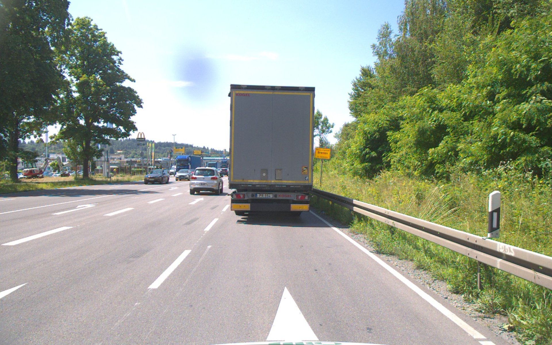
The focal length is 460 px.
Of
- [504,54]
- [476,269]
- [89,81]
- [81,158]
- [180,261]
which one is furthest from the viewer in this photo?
[81,158]

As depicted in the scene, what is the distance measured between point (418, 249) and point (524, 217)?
3199 millimetres

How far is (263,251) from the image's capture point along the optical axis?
358 inches

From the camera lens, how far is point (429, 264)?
7662mm

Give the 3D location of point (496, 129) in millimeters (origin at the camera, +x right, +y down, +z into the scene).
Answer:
(6551, -1169, 14061)

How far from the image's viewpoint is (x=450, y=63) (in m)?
22.2

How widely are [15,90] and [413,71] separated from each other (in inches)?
1094

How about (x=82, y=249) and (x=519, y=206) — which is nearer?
(x=82, y=249)

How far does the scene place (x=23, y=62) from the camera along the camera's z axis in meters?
28.4

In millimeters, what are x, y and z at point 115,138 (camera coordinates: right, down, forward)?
(-21313, -3819, 59955)

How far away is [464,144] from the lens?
52.8 ft

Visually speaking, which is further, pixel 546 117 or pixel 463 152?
pixel 463 152

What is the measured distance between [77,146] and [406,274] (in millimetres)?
53734

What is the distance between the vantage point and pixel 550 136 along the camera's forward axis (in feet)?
43.1

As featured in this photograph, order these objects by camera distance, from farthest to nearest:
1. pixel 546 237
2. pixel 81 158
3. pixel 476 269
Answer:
pixel 81 158 > pixel 546 237 > pixel 476 269

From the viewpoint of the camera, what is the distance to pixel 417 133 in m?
20.1

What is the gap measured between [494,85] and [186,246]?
1110cm

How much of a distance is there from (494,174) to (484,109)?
6.55 feet

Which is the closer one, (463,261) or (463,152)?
(463,261)

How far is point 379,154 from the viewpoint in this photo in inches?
1111

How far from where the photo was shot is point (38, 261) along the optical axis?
7.74m

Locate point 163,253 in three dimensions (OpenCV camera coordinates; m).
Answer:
(-2.19, 1.50, 8.67)

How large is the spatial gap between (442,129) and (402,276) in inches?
578
